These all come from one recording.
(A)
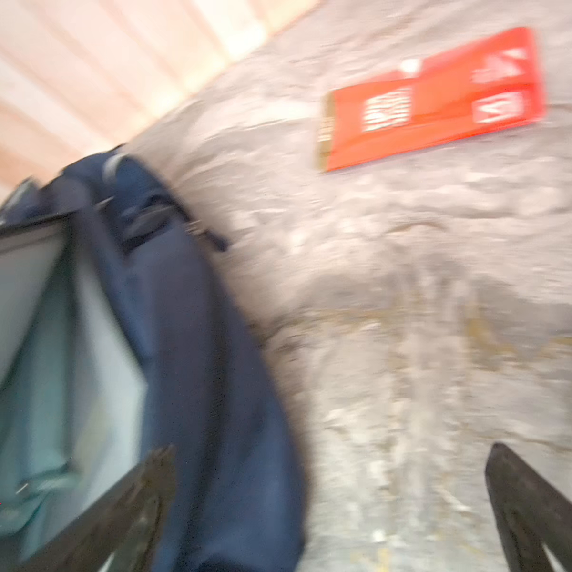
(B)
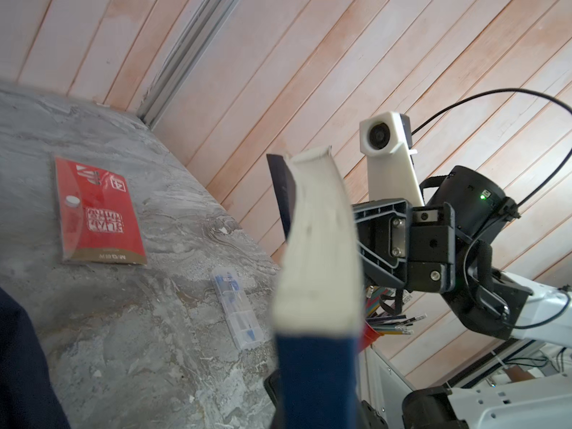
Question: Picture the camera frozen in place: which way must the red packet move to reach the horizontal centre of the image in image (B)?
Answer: right

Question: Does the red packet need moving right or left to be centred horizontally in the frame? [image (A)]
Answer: left

